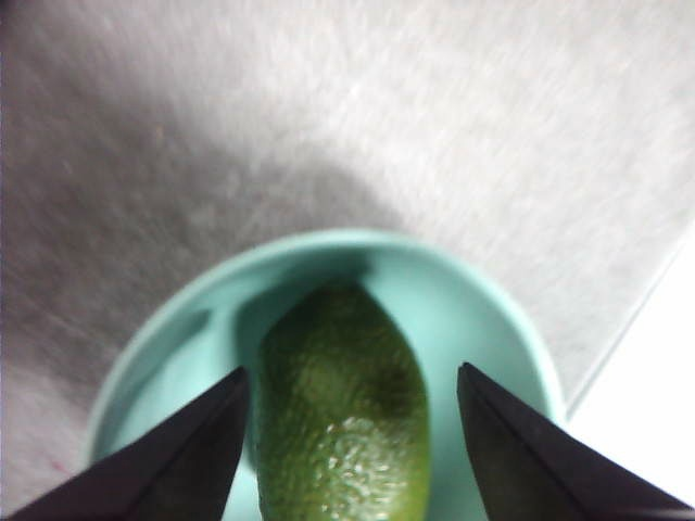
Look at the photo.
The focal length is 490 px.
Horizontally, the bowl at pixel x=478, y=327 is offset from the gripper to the right.
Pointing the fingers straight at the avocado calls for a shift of 0.5 cm left and 0.7 cm down.
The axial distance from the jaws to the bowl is 4.2 cm.
